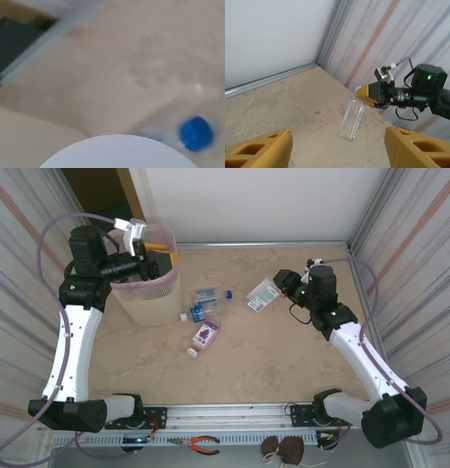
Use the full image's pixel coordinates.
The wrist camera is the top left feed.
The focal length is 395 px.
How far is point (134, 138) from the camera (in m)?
0.081
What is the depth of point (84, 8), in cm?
67.8
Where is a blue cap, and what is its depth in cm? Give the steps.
Pixel: (197, 132)
Edge pixels: (188, 119), (203, 149)
Size in pixels = sqrt((203 - 188)^2 + (149 - 119)^2) = 34 px
Real size: about 3.1 cm
Depth = focal length * real size / size in pixels = 395 * 3.1 / 34 = 36.0 cm
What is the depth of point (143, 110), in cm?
49.0
